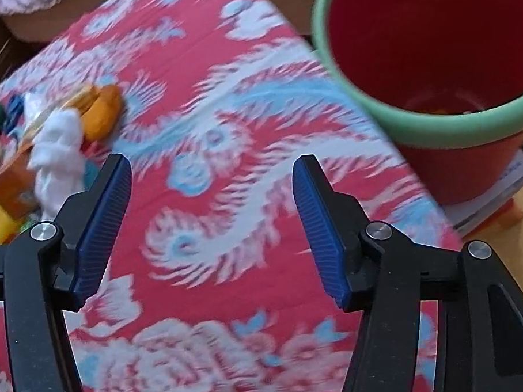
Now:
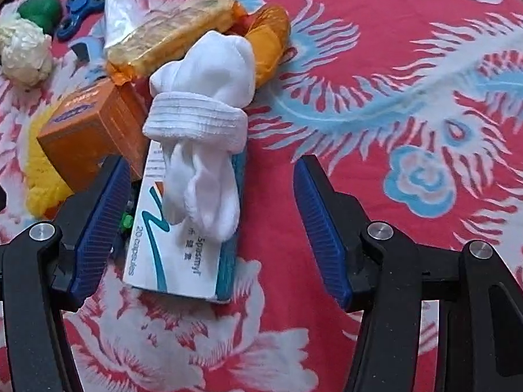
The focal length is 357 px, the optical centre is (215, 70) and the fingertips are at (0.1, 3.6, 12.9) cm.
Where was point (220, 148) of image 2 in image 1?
[62, 170]
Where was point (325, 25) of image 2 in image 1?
[147, 87]
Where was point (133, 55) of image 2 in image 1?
[33, 131]
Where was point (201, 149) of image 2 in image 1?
[51, 172]
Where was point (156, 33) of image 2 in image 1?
[46, 116]
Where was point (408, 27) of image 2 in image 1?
[195, 75]
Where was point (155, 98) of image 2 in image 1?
[32, 150]
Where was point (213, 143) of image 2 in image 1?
[56, 167]
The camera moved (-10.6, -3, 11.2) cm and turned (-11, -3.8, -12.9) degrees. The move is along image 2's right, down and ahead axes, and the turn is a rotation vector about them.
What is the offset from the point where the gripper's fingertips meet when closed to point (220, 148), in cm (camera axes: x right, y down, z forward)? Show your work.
In image 1: (62, 170)
Lens distortion: too large to triangulate
Depth ≈ 13.9 cm
Right of the camera = (x − centre x) × depth / focal length = (220 − 215) × 13.9 / 357 = 0.2 cm
Down from the camera = (y − centre y) × depth / focal length = (148 − 70) × 13.9 / 357 = 3.0 cm
Offset = (right, down, depth) − fingertips = (0.2, 3.0, 13.9) − (0.1, 3.6, 12.9) = (0.1, -0.6, 1.0) cm
If I closed now, would that point be between the fingertips? maybe
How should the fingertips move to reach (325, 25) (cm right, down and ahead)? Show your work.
In image 1: (147, 87)
Lens distortion: small
With the camera's turn undone = (147, 87) rotated by (11, 3.8, 12.9) degrees = (176, 6)
Disparity in x = 176 − 325 = -149 px
Pixels from centre = 176 − 215 = -39 px
Depth = (focal length × move right − pixels from centre × move ahead) / disparity = (357 × (-10.6) − (-39) × 11.2) / (-149) = (-3784.2 − (-436.8)) / (-149) = -3347.4 / (-149) = 22.5 cm
Right of the camera ≈ 7.2 cm
Down from the camera ≈ -2.9 cm
Offset = (right, down, depth) − fingertips = (7.2, -2.9, 22.5) − (0.1, 3.6, 12.9) = (7.1, -6.5, 9.6) cm
If I closed now, would that point be between the fingertips? no
